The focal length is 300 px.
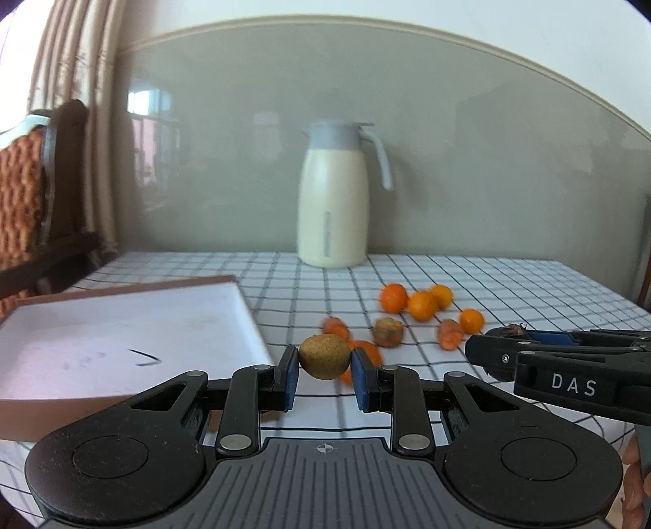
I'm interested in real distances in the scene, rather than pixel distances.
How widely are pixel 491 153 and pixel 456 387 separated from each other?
29.26 inches

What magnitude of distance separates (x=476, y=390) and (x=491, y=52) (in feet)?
2.820

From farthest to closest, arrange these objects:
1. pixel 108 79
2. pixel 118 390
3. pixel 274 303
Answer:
1. pixel 108 79
2. pixel 274 303
3. pixel 118 390

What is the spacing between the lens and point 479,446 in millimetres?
55

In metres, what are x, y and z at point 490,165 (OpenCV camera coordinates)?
(0.408, -0.287, 0.636)

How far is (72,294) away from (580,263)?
1234 millimetres

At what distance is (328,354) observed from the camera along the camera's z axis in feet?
0.440

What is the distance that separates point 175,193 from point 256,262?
0.281 m

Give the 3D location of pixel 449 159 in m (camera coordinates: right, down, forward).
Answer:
(0.290, -0.284, 0.632)

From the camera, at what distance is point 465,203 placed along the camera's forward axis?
66.5 cm

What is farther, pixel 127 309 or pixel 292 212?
pixel 292 212

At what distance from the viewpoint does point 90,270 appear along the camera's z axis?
23.17 inches

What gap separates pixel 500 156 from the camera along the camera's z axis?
24.75 inches

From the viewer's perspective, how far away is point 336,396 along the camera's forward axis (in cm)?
24.7

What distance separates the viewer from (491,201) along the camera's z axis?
66.5 centimetres

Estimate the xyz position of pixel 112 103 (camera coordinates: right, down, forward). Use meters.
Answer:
(-0.550, -0.458, 0.538)

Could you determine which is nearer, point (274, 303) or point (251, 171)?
point (274, 303)

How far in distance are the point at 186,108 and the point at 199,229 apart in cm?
29.6

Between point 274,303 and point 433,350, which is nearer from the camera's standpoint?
point 433,350

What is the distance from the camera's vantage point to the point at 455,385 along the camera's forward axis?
86 millimetres

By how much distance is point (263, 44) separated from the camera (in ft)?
1.740

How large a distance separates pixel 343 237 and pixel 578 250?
79.0 cm

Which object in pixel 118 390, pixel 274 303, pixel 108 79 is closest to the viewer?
pixel 118 390
